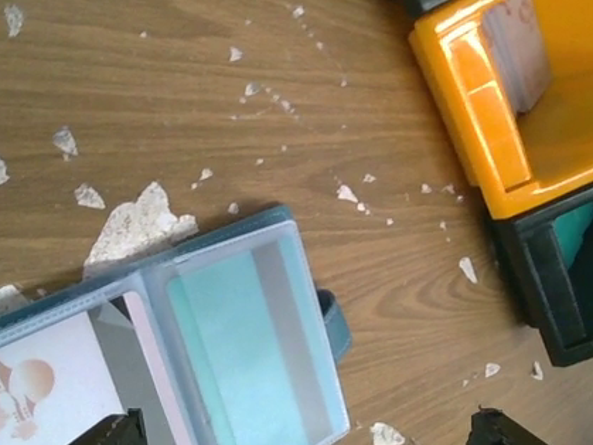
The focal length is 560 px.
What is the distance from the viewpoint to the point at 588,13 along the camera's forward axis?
382mm

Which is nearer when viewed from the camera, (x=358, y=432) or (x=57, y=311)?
(x=57, y=311)

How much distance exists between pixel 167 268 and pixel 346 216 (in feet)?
0.35

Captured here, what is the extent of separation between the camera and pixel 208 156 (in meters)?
0.22

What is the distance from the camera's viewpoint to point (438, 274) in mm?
319

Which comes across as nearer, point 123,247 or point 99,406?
point 99,406

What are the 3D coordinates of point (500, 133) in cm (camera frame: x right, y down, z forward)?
(10.7, -4.6, 29.3)

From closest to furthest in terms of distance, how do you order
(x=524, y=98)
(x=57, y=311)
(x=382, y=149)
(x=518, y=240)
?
(x=57, y=311) → (x=382, y=149) → (x=518, y=240) → (x=524, y=98)

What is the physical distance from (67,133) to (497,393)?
306 millimetres

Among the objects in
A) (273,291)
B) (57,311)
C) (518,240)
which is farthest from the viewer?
(518,240)

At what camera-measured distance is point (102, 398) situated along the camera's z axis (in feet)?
0.56

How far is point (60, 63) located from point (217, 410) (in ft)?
0.42

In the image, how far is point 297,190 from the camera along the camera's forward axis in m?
0.25

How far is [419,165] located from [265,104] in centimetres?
11.2

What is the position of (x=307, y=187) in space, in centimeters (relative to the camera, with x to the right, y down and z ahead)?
(0.5, -1.5, 25.3)

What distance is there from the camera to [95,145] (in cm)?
18.8

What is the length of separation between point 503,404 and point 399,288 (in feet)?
0.45

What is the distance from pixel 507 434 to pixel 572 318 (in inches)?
12.00

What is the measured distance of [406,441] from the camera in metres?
0.29

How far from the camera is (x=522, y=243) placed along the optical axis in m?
0.32

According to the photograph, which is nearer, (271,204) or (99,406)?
(99,406)

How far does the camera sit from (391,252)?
0.954 feet

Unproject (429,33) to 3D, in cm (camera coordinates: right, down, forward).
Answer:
(6.4, -9.1, 27.1)
